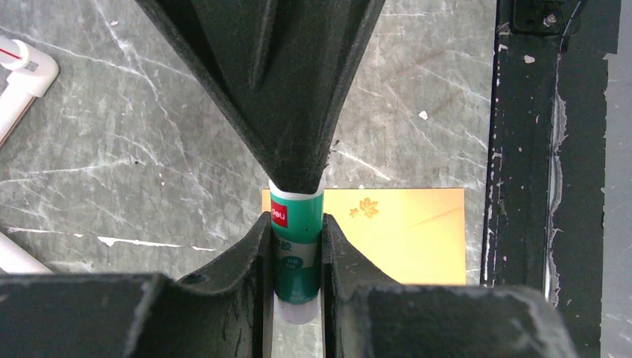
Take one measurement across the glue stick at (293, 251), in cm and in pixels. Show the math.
Physical span ≈ 1.3 cm
Edge pixels: (274, 252), (320, 251)
Span in the image = sqrt((320 - 274)^2 + (252 - 251)^2) = 46 px
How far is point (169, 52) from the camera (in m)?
0.382
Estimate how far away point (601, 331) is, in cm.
32.6
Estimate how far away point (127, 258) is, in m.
0.367
